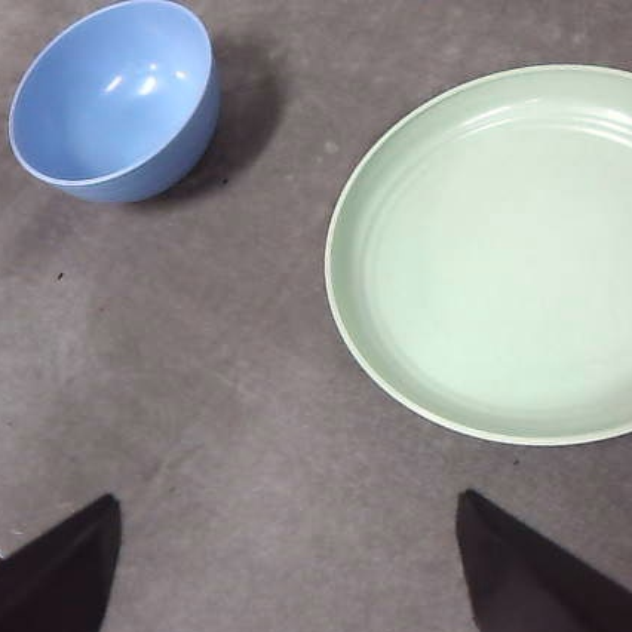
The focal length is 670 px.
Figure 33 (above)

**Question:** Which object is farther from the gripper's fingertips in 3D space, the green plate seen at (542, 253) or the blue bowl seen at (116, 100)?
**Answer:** the blue bowl

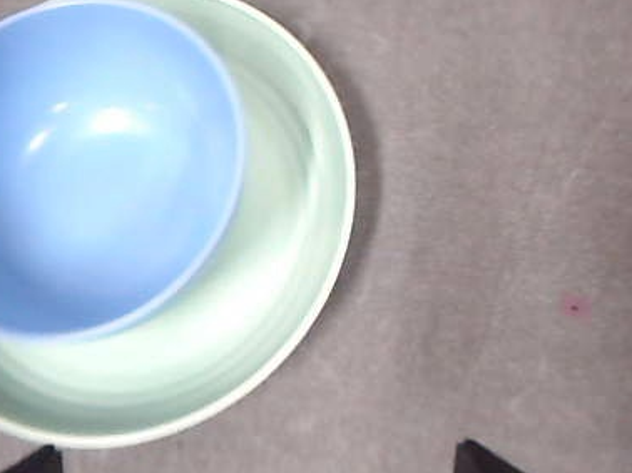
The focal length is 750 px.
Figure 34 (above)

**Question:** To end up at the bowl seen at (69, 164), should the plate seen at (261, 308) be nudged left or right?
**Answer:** left

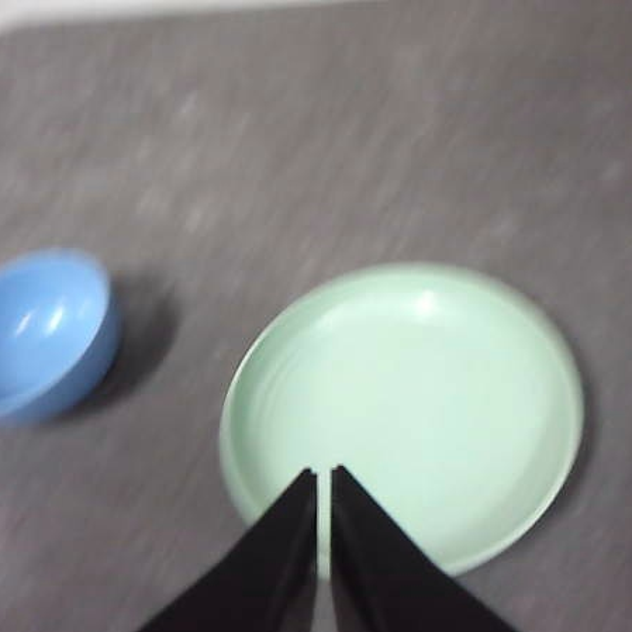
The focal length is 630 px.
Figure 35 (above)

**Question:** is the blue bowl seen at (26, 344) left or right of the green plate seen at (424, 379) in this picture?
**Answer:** left

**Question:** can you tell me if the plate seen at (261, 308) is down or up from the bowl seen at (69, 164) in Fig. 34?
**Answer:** down

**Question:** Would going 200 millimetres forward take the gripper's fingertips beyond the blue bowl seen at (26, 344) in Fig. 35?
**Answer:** no

